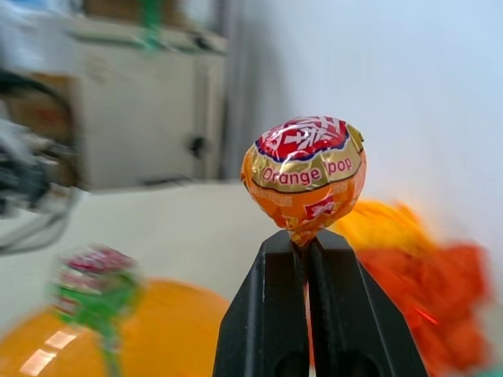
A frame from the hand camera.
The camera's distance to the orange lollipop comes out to 2.9 in.
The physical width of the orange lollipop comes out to 1.1 in.
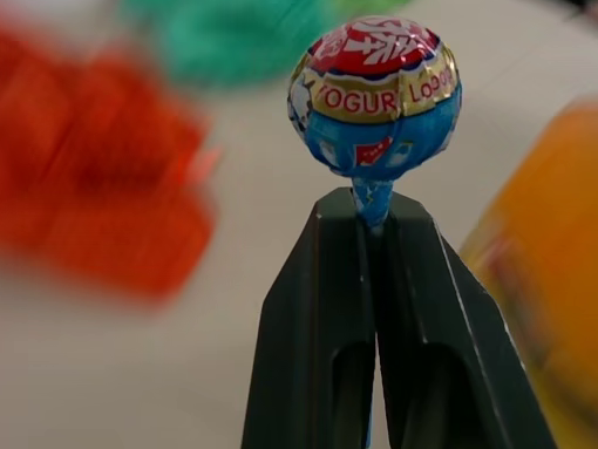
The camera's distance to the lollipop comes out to 2.7 in.
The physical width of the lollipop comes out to 1.1 in.
